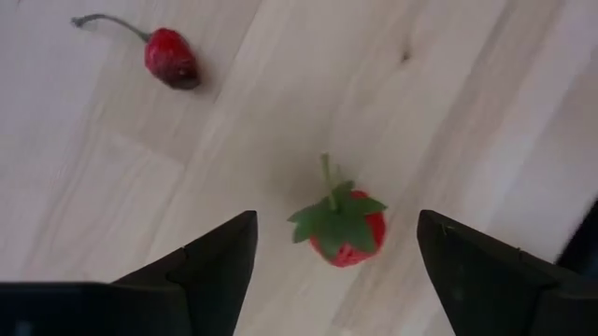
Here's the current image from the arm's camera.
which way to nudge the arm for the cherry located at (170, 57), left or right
Left, no doubt.
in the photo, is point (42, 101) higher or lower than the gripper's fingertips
In the photo, point (42, 101) appears higher than the gripper's fingertips.
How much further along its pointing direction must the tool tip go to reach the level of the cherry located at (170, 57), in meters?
Looks like 0.023 meters.
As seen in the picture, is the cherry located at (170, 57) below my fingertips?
No.
